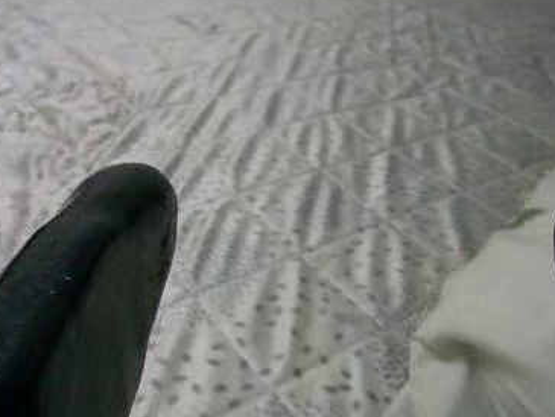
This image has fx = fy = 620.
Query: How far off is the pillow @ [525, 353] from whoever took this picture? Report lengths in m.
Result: 0.308 m
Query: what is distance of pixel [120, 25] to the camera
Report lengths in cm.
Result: 92.7 cm
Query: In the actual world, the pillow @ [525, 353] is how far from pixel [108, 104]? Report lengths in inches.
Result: 21.9 in
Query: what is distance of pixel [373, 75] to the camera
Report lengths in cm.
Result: 83.3 cm
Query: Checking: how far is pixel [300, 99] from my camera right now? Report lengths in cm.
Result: 76.0 cm
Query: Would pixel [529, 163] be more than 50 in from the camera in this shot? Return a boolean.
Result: false
